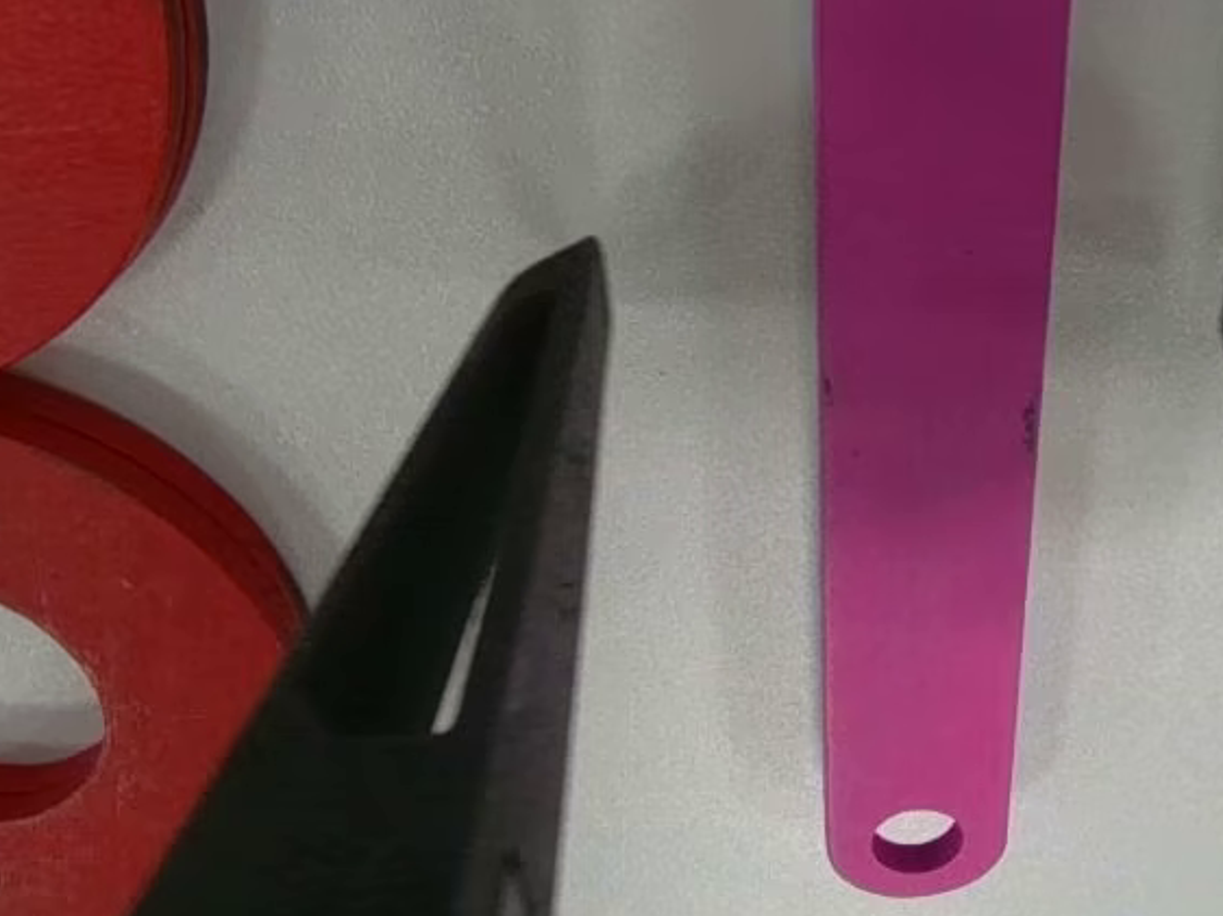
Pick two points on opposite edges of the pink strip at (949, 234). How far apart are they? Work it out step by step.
Real size ~ 1.9 cm
Opposite edges: (819, 234), (1052, 234)
Size in the image = 1052 - 819 = 233 px
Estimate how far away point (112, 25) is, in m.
0.109
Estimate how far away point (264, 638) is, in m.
0.138
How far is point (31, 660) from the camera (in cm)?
14.7
